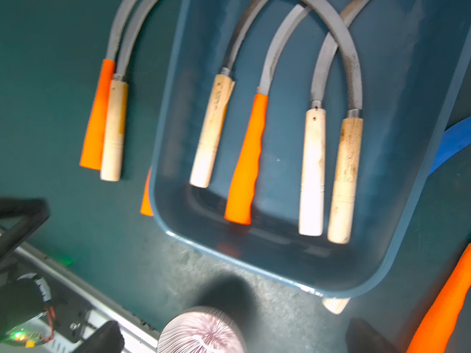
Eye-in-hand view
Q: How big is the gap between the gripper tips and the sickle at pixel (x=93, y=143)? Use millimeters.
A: 326 mm
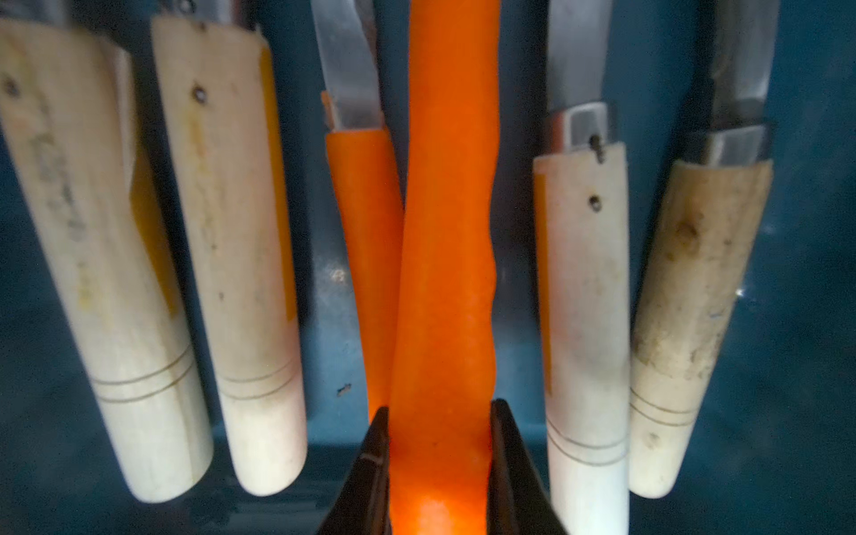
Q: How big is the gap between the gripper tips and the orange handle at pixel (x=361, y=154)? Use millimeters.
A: 80 mm
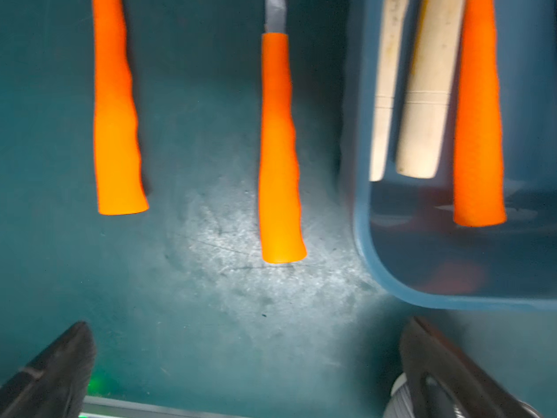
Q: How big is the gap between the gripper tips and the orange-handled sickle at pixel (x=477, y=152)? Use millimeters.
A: 191 mm
